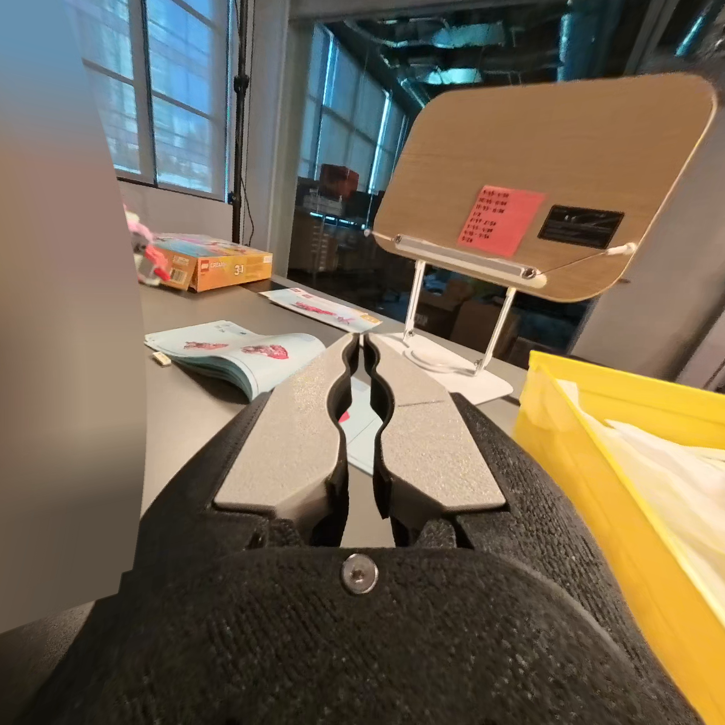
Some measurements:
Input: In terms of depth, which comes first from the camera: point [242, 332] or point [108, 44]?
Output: point [242, 332]
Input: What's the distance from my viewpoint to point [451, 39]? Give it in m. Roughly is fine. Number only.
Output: 3.0
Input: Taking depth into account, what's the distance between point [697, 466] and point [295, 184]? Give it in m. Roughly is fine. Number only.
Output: 4.1
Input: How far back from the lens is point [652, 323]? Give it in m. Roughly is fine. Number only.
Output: 3.1
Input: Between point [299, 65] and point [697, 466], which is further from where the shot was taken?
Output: point [299, 65]
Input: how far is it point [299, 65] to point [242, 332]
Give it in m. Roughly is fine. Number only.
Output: 4.0
